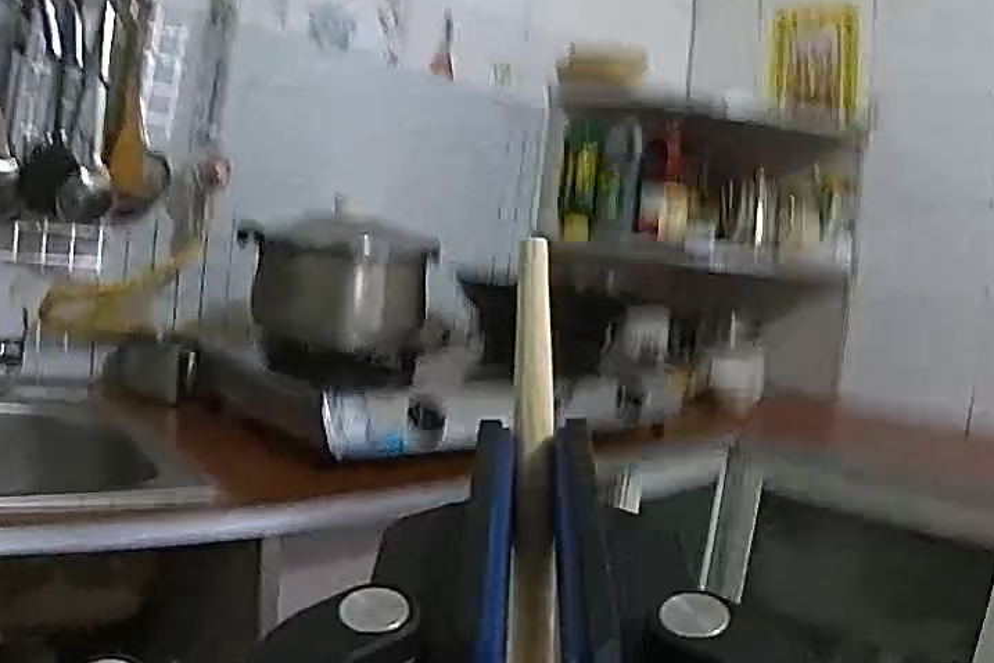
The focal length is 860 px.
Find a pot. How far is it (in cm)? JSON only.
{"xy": [334, 283], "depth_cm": 108.4}
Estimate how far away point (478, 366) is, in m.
1.362
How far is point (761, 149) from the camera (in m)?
1.986
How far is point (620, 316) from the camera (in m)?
1.452
